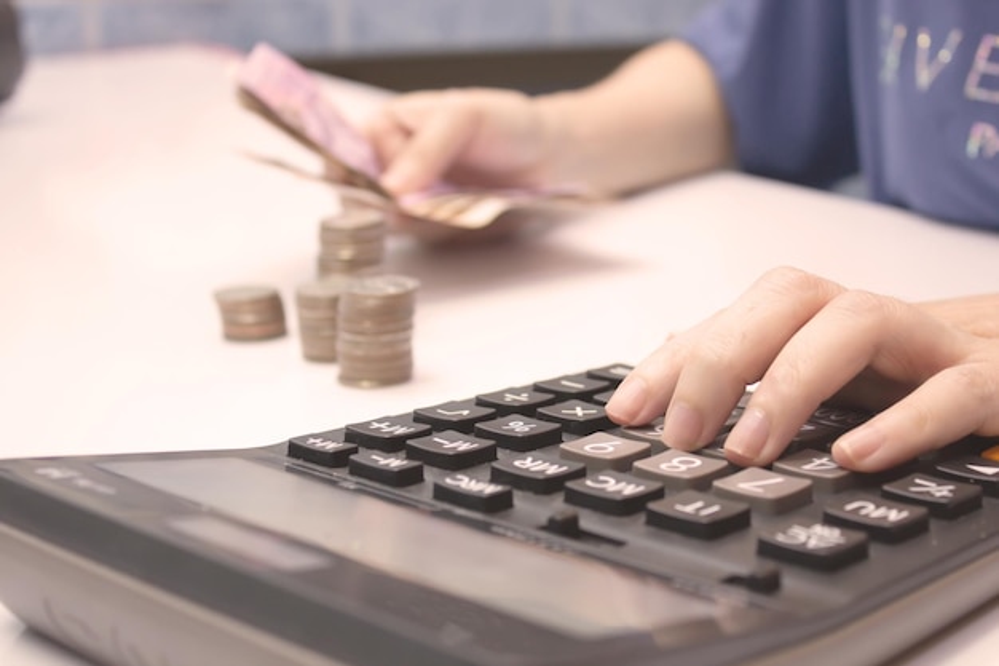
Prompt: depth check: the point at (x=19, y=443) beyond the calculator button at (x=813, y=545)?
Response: Yes.

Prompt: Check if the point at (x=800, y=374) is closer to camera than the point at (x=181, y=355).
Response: Yes.

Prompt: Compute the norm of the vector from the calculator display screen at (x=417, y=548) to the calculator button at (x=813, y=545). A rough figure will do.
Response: 6 centimetres.

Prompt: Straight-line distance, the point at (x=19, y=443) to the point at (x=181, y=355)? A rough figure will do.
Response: 7 centimetres.

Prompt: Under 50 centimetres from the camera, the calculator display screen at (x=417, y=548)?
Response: Yes.

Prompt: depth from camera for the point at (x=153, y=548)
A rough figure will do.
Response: 36 centimetres.

